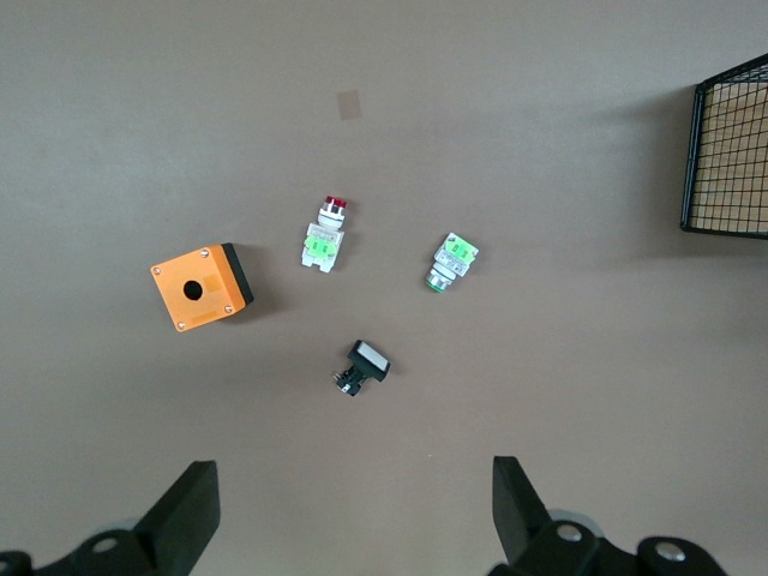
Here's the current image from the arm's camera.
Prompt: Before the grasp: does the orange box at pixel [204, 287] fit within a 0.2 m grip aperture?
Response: Yes

